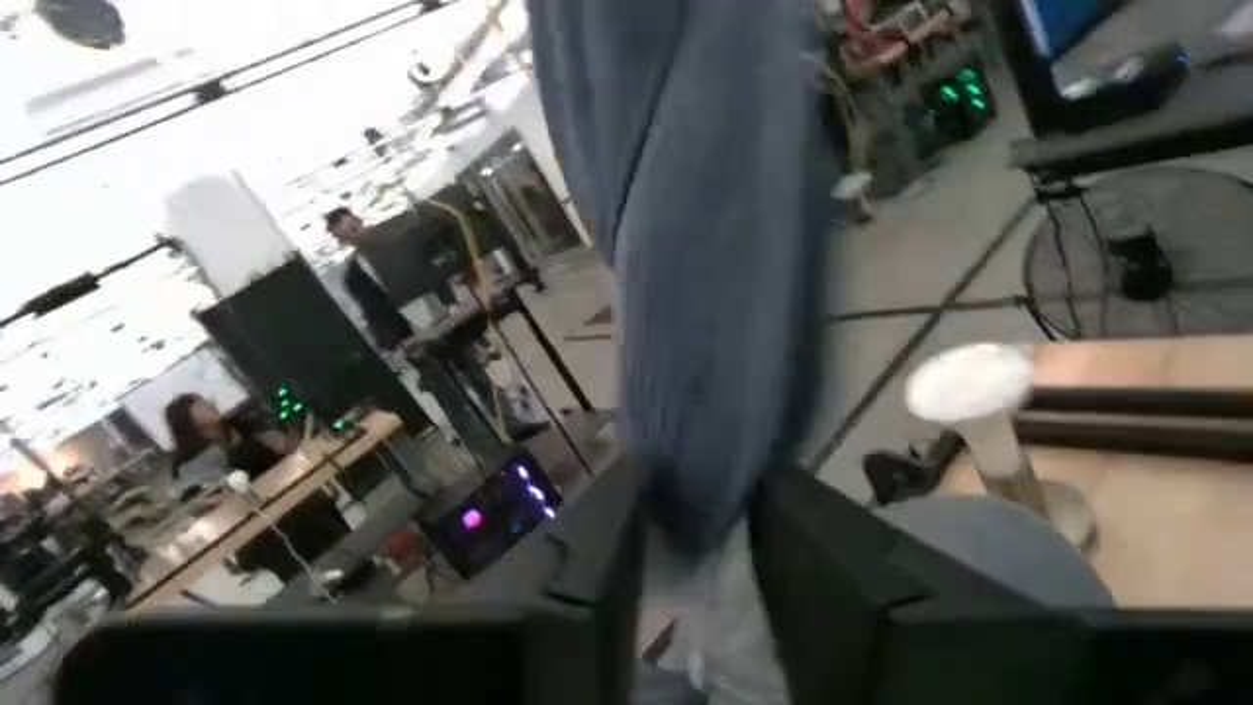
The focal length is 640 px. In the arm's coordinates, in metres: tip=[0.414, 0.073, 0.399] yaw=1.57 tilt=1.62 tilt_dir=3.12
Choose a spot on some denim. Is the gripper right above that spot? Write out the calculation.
Denim: pixel (684, 461)
Where the gripper would land: (690, 469)
Error right in the picture ≈ 0.001 m
Error up in the picture ≈ -0.008 m
Picture right, in the arm's axes = (cos(yaw), sin(yaw)) = (cos(1.57), sin(1.57)) = (0.001, 1.000)
Picture up, in the arm's axes = (-sin(yaw), cos(yaw)) = (-1.000, 0.001)
Move = error right × picture right + error up × picture up = 0.001 × (0.001, 1.000) + (-0.008) × (-1.000, 0.001) = (0.008, 0.001) m
Target = tip + move = (0.414, 0.073) + (0.008, 0.001) = (0.422, 0.074) m
Distance to move = √(0.008² + 0.001²) = 0.008 m
Lined up (within 0.02 m)? 0.008 < 0.02, so yes
